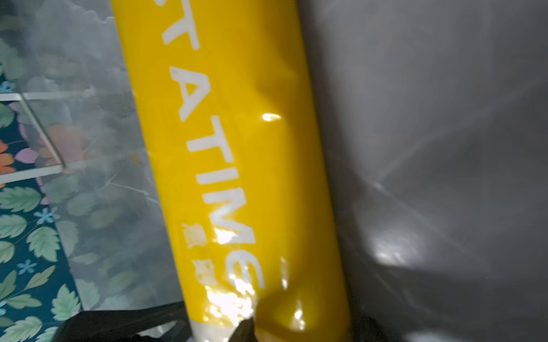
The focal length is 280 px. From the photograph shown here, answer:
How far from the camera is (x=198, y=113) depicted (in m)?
0.09

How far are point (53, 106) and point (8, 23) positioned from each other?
165 mm

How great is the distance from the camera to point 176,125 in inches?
3.73

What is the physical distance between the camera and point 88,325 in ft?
0.58

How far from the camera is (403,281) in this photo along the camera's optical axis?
78 mm

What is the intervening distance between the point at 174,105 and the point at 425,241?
8.5 cm

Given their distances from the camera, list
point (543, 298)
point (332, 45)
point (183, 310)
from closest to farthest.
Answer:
1. point (543, 298)
2. point (332, 45)
3. point (183, 310)

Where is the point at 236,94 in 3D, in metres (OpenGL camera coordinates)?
(-0.010, 0.020, -0.079)

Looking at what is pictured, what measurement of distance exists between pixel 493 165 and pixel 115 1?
0.420ft

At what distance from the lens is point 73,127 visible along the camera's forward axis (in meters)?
0.31

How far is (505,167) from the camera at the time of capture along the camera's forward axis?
55 mm

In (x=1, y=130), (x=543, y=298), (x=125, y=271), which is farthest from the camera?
(x=1, y=130)

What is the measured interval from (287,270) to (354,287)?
0.03m

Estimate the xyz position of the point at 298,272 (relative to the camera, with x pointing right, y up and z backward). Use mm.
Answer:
(8, -28, -82)

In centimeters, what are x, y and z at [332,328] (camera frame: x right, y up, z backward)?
(1.8, -4.6, -8.4)

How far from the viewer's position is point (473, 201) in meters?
0.06

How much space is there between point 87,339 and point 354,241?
0.566 feet

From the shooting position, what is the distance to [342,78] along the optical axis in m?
0.08

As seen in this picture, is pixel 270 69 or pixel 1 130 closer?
pixel 270 69

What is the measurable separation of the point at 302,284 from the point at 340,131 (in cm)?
4.5

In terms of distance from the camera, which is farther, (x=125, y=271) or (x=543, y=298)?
(x=125, y=271)

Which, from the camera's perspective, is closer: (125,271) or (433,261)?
(433,261)

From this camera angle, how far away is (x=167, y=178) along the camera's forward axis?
10.5 cm
